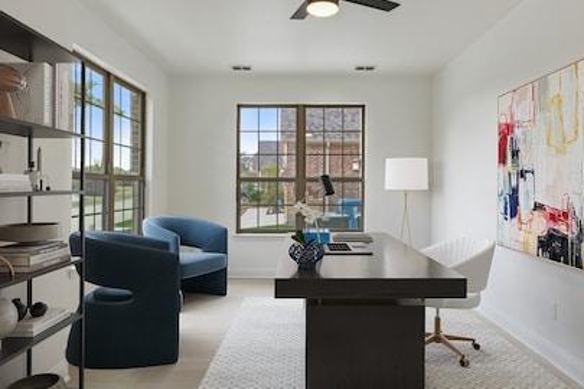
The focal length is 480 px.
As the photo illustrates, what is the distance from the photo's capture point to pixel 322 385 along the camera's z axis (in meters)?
2.56

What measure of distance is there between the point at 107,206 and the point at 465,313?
352 centimetres

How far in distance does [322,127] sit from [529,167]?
10.6 ft

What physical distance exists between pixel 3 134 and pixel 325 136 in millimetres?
4368

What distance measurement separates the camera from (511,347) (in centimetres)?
345

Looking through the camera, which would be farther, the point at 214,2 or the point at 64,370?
the point at 214,2

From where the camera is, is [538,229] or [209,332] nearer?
[538,229]

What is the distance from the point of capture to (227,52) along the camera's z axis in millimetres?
5028

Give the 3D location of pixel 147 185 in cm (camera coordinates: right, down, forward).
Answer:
(-166, -11, 555)

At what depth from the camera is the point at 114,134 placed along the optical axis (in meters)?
4.74

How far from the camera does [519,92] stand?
359cm

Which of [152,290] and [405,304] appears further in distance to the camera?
[152,290]

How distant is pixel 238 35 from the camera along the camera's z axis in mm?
4439

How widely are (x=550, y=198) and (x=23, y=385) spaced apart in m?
3.22

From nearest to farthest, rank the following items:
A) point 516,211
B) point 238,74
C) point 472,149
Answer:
point 516,211
point 472,149
point 238,74

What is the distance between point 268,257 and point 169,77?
2638mm

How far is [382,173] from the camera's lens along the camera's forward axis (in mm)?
6193

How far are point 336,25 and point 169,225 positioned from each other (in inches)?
112

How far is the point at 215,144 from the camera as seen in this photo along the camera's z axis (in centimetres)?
620

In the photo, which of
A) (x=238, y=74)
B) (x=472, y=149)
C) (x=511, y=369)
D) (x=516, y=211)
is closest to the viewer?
(x=511, y=369)

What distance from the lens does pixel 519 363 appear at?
10.3 ft

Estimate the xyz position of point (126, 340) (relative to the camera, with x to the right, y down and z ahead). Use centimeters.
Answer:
(-107, 95, 312)

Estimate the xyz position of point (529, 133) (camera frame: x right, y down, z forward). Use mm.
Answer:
(1723, -444, 3424)
